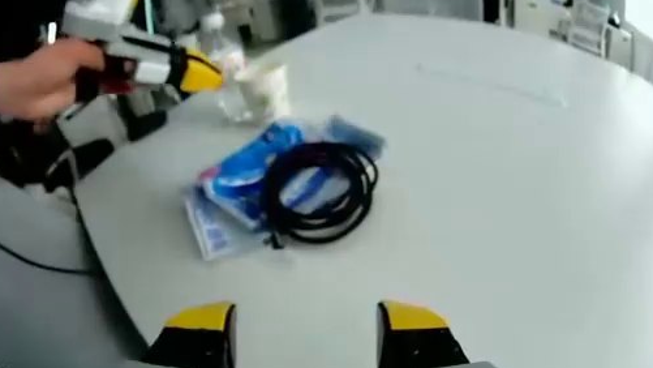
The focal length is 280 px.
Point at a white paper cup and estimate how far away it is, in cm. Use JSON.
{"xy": [262, 84], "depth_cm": 34.6}
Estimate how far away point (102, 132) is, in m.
1.388
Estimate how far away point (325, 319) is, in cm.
17.5
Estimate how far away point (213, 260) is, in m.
0.235
